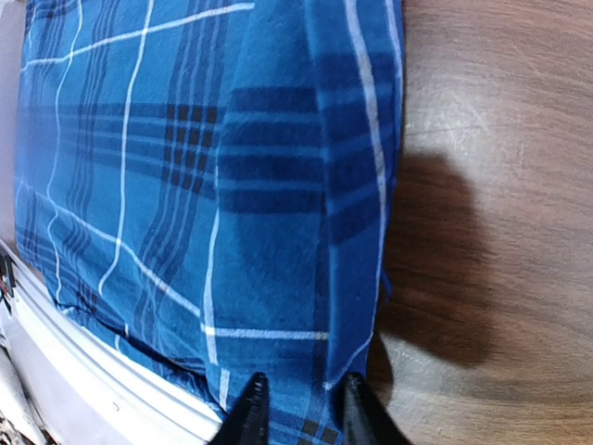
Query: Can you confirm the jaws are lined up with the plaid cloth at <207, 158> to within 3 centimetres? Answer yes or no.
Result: no
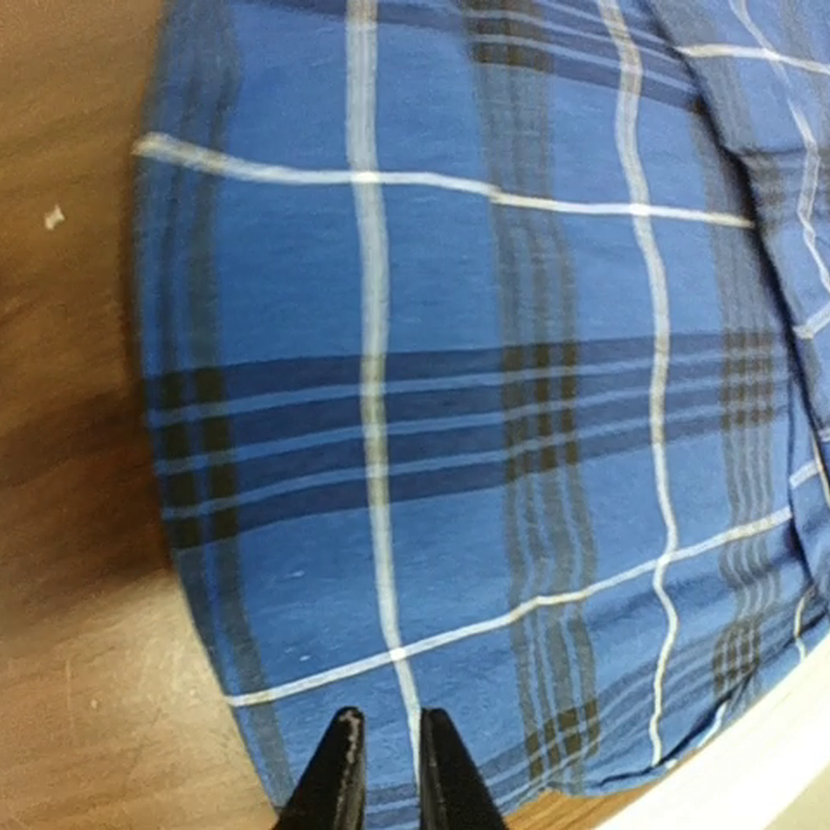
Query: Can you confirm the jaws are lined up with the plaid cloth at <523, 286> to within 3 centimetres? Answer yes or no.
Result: no
